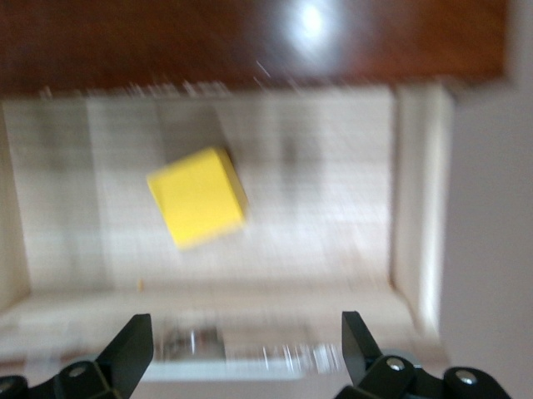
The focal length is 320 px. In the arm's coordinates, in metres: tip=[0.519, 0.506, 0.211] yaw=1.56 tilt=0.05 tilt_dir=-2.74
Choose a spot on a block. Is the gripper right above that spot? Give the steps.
Block: pixel (197, 197)
Going straight down, the gripper lands at: (258, 254)
Offset right in the picture ≈ -0.040 m
Offset up in the picture ≈ 0.058 m
Picture right, in the arm's axes = (cos(yaw), sin(yaw)) = (cos(1.56), sin(1.56)) = (0.011, 1.000)
Picture up, in the arm's axes = (-sin(yaw), cos(yaw)) = (-1.000, 0.011)
Move = offset right × picture right + offset up × picture up = -0.040 × (0.011, 1.000) + 0.058 × (-1.000, 0.011) = (-0.058, -0.039) m
New position = tip + move = (0.519, 0.506) + (-0.058, -0.039) = (0.461, 0.467) m
Distance to move = √((-0.058)² + (-0.039)²) = 0.070 m
Lined up (within 0.02 m)? 0.070 ≥ 0.02, so no
